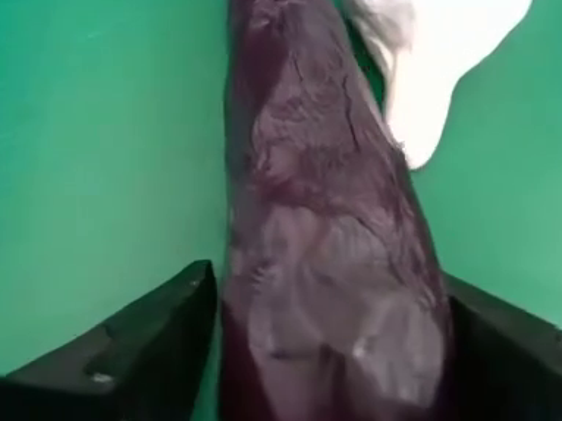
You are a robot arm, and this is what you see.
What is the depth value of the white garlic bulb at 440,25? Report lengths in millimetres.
117 millimetres.

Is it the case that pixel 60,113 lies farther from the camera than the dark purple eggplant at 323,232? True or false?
True.

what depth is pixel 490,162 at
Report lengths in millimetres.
136 millimetres.

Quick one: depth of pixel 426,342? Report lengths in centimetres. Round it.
7 centimetres.

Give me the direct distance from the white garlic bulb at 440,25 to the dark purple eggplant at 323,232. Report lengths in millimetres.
70 millimetres.

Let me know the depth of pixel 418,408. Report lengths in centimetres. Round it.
7 centimetres.

